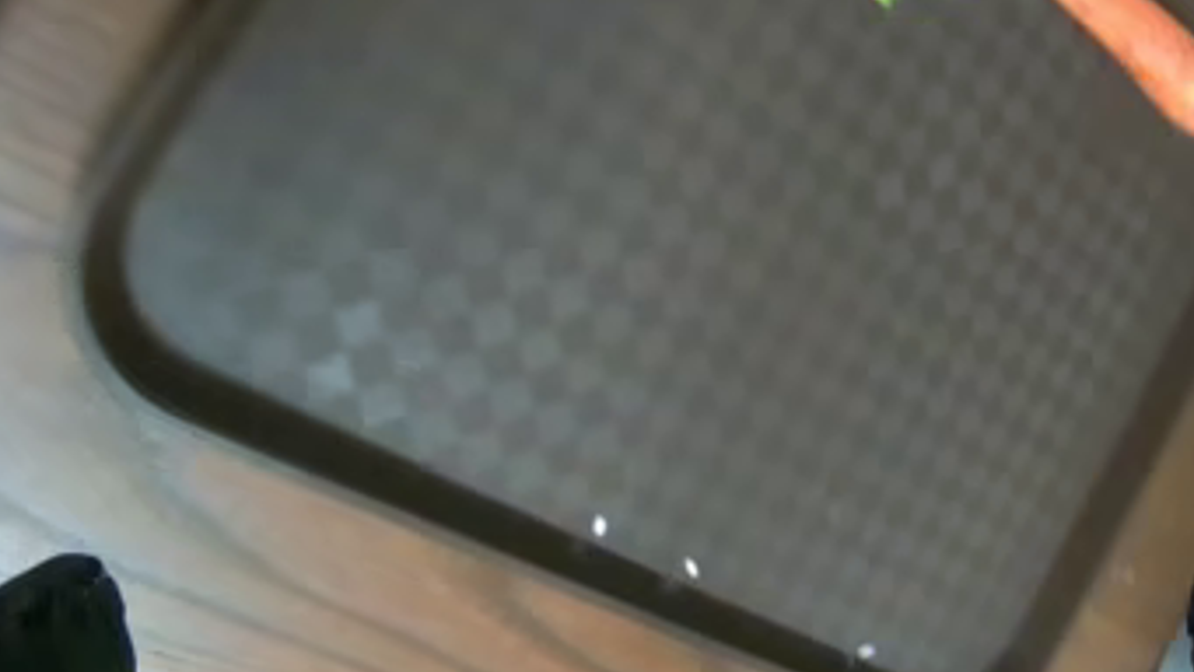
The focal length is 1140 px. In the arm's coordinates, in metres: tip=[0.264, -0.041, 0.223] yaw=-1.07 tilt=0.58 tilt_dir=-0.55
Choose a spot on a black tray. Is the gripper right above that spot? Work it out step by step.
Black tray: pixel (709, 271)
Where the gripper would land: (208, 196)
Gap right in the image ≈ 0.151 m
Gap up in the image ≈ -0.035 m
Image right, in the arm's axes = (cos(yaw), sin(yaw)) = (cos(-1.07), sin(-1.07)) = (0.480, -0.877)
Image up, in the arm's axes = (-sin(yaw), cos(yaw)) = (0.877, 0.480)
Move = gap right × image right + gap up × image up = 0.151 × (0.480, -0.877) + (-0.035) × (0.877, 0.480) = (0.042, -0.149) m
Goal = tip + move = (0.264, -0.041) + (0.042, -0.149) = (0.306, -0.190) m
Length of the move = √(0.042² + (-0.149)²) = 0.155 m
Lined up (within 0.02 m)? 0.155 ≥ 0.02, so no
